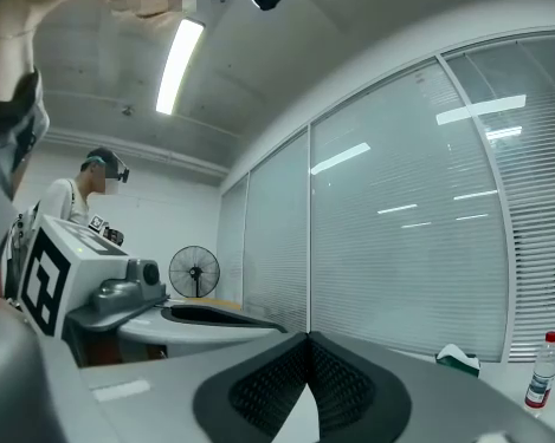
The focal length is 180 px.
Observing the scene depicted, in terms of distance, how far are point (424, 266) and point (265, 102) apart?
2775 mm

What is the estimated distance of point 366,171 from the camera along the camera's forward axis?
941 millimetres

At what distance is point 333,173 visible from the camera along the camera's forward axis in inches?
45.42

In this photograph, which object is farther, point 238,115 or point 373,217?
point 238,115

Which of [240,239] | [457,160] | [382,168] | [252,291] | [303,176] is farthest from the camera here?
[240,239]

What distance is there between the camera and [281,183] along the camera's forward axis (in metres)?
1.664

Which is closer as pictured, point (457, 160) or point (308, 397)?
point (308, 397)

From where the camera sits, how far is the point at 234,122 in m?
2.961

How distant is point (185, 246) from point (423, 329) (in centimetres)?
316.1

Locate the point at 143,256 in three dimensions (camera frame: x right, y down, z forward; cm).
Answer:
(-211.6, 48.8, 253.7)

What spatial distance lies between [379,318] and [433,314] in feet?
0.871

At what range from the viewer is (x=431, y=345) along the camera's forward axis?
46.9 centimetres

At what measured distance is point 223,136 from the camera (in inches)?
126.38

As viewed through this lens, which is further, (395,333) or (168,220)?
(168,220)

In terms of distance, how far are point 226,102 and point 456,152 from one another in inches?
120.56

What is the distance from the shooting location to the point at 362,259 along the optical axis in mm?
858

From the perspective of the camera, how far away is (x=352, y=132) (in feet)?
3.539

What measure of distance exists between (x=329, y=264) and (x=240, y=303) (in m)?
1.393

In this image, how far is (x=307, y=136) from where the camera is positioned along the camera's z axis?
1478 mm

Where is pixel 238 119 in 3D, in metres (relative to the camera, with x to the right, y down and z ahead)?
(-0.686, -1.706, 2.900)

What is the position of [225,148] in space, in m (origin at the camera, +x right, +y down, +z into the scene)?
(-1.044, -1.450, 3.507)

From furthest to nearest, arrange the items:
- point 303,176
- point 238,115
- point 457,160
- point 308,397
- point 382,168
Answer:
point 238,115, point 303,176, point 382,168, point 457,160, point 308,397

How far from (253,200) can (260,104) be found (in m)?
1.604
